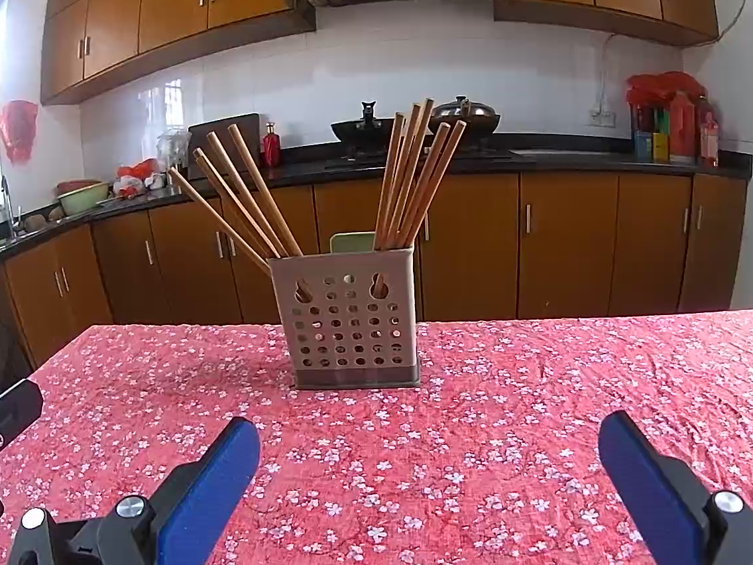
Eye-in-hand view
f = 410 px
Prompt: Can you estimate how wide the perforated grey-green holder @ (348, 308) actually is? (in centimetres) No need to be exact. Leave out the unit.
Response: 13

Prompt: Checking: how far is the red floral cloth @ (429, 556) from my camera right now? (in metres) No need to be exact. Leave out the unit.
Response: 0.23

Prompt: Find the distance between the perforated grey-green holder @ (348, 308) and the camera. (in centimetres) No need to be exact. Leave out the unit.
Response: 38

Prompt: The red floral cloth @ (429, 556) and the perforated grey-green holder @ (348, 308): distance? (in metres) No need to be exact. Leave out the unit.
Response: 0.23

